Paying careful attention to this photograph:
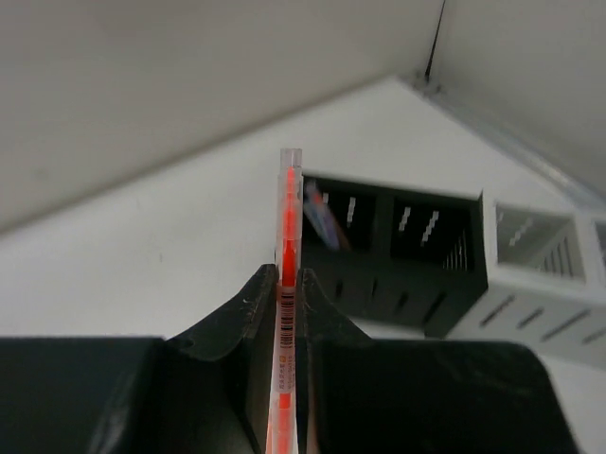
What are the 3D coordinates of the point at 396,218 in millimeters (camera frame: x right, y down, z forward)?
(105, -16, 400)

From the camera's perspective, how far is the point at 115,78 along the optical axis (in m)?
0.450

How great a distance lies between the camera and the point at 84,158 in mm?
501

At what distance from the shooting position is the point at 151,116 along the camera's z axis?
51.3 centimetres

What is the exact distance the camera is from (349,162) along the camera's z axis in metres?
0.572

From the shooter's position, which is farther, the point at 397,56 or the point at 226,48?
the point at 397,56

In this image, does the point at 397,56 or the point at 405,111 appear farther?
the point at 397,56

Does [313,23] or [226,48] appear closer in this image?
[226,48]

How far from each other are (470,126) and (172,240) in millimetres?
513

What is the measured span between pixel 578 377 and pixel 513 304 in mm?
137

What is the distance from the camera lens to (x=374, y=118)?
2.071 ft

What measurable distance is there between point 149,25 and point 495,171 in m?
0.516

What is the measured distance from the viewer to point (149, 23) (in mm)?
428

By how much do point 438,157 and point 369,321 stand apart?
30.2cm

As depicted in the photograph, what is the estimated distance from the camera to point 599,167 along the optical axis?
595 millimetres

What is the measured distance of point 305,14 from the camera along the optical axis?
53.6 cm

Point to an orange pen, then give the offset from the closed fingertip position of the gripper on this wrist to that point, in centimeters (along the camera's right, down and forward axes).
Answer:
[286,213], offset (0.1, -2.4, -0.9)

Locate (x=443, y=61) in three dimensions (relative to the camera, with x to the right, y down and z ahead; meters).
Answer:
(0.293, -0.349, 0.744)
